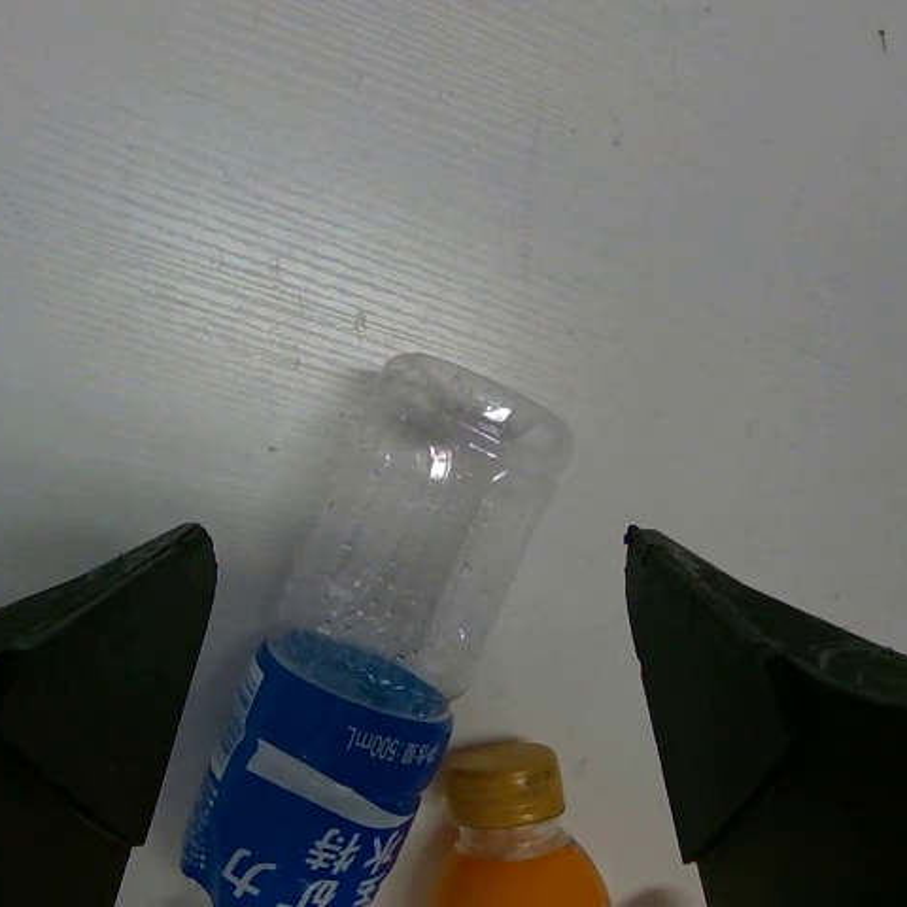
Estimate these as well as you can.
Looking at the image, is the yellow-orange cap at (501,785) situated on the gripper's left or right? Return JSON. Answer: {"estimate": "right"}
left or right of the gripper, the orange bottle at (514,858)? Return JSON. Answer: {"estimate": "right"}
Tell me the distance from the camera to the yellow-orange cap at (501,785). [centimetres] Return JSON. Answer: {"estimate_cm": 24.5}
